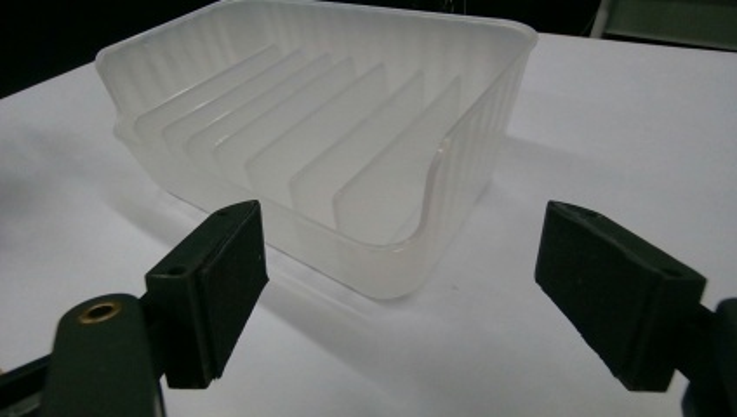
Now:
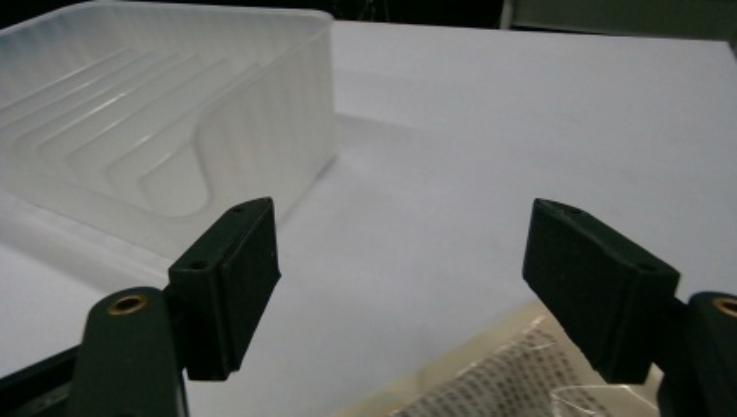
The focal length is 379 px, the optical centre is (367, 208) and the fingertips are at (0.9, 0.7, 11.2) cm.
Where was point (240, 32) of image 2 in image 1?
[408, 37]
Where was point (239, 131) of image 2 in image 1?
[456, 157]
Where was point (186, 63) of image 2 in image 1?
[341, 66]
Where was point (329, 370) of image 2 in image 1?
out of view
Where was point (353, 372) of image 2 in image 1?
out of view
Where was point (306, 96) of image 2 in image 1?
[498, 118]
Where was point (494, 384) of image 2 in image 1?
out of view
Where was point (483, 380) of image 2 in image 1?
out of view
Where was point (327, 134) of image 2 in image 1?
[494, 156]
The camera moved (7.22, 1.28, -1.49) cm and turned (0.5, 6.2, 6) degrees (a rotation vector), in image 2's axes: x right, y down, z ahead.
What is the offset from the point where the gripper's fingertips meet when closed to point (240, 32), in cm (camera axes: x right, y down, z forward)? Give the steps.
In image 1: (408, 37)
Lens distortion: small
Without the rotation = (408, 37) rotated by (-0.5, -6.2, -6) degrees = (349, 40)
Disparity in x = 349 - 240 = 109 px
Pixels from centre = 349 - 367 = -18 px
Depth = (focal length * move right - pixels from centre * move ahead) / disparity = (379 * 7.22 - (-18) * (-1.49)) / 109 = (2736.38 - 26.82) / 109 = 2709.56 / 109 = 24.9 cm
Right of the camera = (x - centre x) * depth / focal length = (240 - 367) * 24.9 / 379 = -8.3 cm
Down from the camera = (y - centre y) * depth / focal length = (32 - 208) * 24.9 / 379 = -11.6 cm
Offset = (right, down, depth) - fingertips = (-8.3, -11.6, 24.9) - (0.9, 0.7, 11.2) = (-9.2, -12.3, 13.7) cm
Between the fingers? no
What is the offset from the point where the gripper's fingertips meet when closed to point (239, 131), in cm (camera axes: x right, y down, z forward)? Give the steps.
In image 1: (456, 157)
Lens distortion: small
Without the rotation = (456, 157) rotated by (-0.5, -6.2, -6) degrees = (408, 155)
Disparity in x = 408 - 239 = 169 px
Pixels from centre = 408 - 367 = 41 px
Depth = (focal length * move right - pixels from centre * move ahead) / disparity = (379 * 7.22 - 41 * (-1.49)) / 169 = (2736.38 - (-61.09)) / 169 = 2797.47 / 169 = 16.6 cm
Right of the camera = (x - centre x) * depth / focal length = (239 - 367) * 16.6 / 379 = -5.6 cm
Down from the camera = (y - centre y) * depth / focal length = (131 - 208) * 16.6 / 379 = -3.4 cm
Offset = (right, down, depth) - fingertips = (-5.6, -3.4, 16.6) - (0.9, 0.7, 11.2) = (-6.5, -4.1, 5.4) cm
Between the fingers? no
